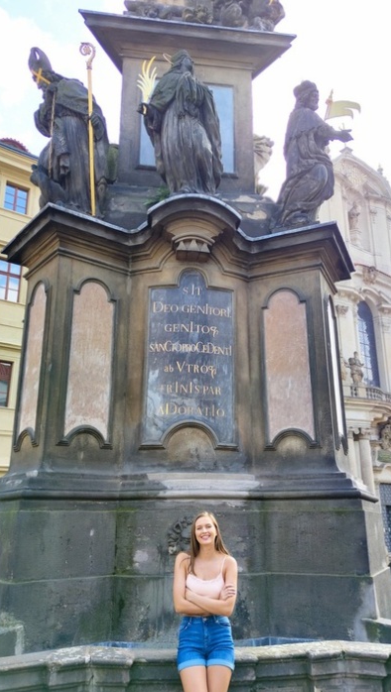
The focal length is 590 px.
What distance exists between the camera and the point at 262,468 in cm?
589

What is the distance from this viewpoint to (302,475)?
5.65 meters

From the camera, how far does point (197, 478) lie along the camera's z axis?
5.61 meters

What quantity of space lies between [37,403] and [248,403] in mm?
2118

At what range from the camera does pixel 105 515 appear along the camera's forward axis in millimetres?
5369

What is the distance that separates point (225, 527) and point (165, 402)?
4.39 ft

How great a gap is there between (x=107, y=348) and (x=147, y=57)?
14.6 ft

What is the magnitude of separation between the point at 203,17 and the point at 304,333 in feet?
16.5

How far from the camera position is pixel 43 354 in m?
5.78

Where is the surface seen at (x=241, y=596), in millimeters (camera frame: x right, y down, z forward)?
(408, 2212, 5245)

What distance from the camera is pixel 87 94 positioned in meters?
6.88

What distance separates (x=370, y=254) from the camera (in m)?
38.8

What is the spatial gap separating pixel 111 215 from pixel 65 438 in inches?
109

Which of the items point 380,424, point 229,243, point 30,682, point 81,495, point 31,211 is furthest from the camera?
point 380,424

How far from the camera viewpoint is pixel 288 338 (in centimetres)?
624

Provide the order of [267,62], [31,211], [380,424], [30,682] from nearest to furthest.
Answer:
[30,682], [267,62], [31,211], [380,424]

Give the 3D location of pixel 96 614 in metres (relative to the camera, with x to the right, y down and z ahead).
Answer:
(-0.84, 2.29, 5.07)

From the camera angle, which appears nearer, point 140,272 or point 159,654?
point 159,654

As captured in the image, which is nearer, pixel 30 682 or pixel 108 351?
pixel 30 682

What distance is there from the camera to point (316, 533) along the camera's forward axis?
17.5 feet

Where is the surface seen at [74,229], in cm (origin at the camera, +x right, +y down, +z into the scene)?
(-122, -118, 602)

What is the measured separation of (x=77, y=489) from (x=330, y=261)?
3676 mm

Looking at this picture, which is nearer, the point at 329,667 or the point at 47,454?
the point at 329,667
